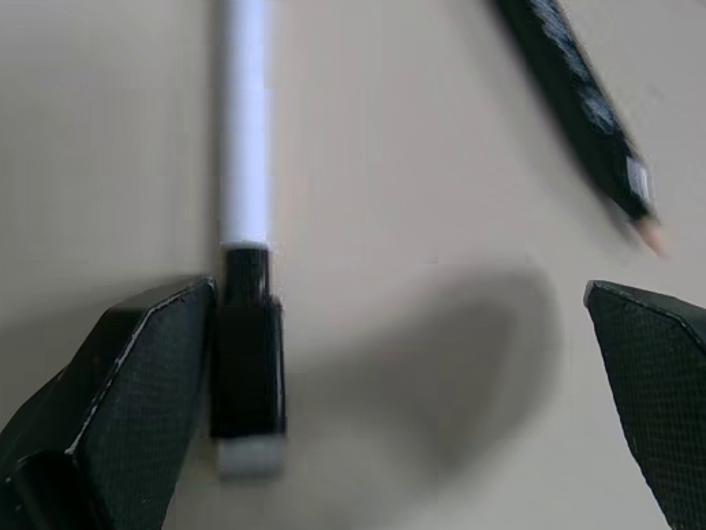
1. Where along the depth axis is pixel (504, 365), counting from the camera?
11.0 cm
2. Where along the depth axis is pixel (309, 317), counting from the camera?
10.7 cm
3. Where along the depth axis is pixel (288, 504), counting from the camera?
9.9 cm
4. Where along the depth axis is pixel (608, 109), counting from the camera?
12.6 cm
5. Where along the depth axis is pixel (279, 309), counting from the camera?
10.6 cm
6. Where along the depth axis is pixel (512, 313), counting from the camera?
11.4 cm
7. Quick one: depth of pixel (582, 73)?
12.7 cm
